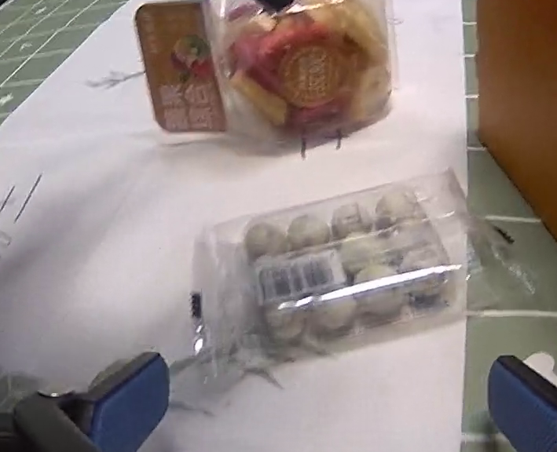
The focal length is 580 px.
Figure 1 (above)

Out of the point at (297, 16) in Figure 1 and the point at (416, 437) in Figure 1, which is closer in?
The point at (416, 437) in Figure 1.

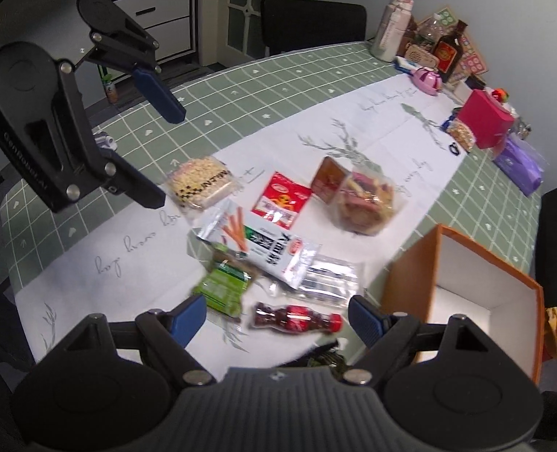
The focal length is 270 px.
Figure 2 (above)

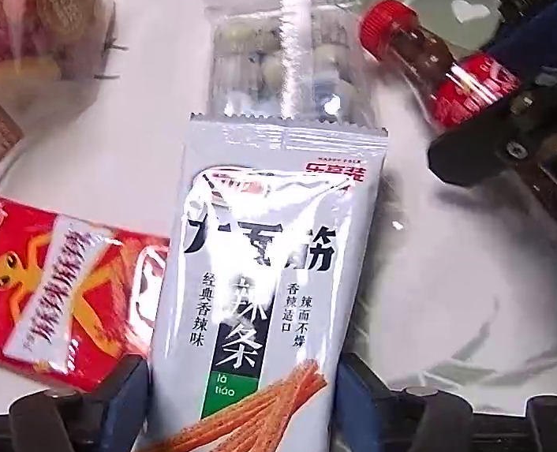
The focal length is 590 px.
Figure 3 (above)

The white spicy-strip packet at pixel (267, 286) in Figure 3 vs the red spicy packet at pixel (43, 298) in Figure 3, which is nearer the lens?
The white spicy-strip packet.

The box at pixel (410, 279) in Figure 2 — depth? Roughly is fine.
27 centimetres.

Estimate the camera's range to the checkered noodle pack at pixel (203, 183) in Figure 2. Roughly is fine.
36 centimetres.

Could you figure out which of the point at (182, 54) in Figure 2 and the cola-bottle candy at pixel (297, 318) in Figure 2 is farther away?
The point at (182, 54) in Figure 2.

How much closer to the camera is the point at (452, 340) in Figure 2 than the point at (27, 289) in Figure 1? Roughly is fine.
18 centimetres.

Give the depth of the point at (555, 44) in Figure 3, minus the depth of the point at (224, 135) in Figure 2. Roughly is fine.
-27 centimetres.

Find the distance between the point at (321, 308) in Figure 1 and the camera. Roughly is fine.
19 centimetres.

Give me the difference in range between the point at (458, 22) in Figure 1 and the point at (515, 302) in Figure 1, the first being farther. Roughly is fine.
17 centimetres.

